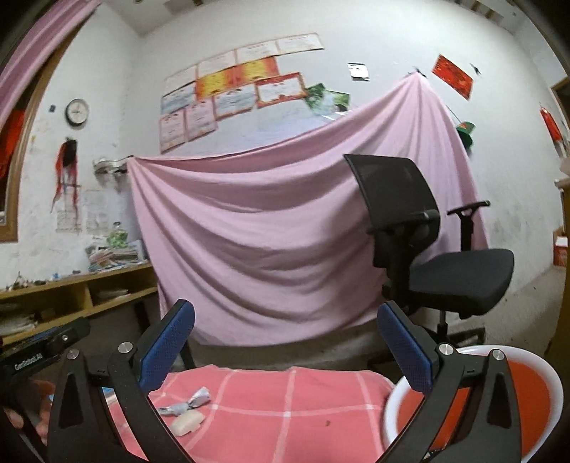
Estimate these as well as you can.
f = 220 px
[INFO] depth to the black office chair (mm): 494
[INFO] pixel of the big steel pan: big steel pan not visible
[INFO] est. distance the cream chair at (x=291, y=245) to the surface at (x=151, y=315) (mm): cream chair not visible
[INFO] the surface at (x=163, y=121) → the surface at (x=167, y=136) length (mm): 137
